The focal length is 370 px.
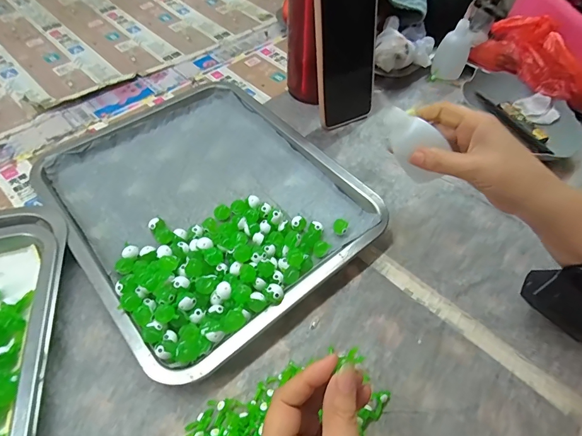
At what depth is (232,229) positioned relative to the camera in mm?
368

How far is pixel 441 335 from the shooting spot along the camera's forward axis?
0.32m

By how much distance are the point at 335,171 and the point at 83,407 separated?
0.31 m

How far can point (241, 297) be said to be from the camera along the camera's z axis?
0.31 metres

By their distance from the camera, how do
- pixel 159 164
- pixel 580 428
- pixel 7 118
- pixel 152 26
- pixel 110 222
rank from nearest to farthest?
pixel 580 428 < pixel 110 222 < pixel 159 164 < pixel 7 118 < pixel 152 26

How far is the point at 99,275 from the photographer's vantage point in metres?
0.33

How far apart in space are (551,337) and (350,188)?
223 millimetres

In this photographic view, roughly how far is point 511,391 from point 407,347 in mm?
85

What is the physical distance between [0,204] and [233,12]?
477mm

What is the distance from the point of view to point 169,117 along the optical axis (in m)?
0.47

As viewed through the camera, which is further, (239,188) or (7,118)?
(7,118)

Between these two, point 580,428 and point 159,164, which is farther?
point 159,164

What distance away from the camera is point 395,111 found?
0.32 meters

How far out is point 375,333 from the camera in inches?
12.59

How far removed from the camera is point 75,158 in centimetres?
42.6

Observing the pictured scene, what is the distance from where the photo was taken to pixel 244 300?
31.0 cm

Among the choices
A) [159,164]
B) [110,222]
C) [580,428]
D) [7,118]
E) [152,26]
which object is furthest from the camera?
[152,26]

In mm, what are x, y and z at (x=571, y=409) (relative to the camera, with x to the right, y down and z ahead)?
(218, 149, 283)

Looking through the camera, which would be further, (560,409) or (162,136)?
(162,136)

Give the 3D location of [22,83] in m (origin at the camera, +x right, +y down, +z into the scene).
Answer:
(-0.364, -0.182, 0.515)

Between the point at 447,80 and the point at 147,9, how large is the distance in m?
0.52

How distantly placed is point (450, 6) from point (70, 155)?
55.1cm

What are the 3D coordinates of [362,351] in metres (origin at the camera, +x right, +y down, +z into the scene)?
(0.061, 0.112, 0.312)
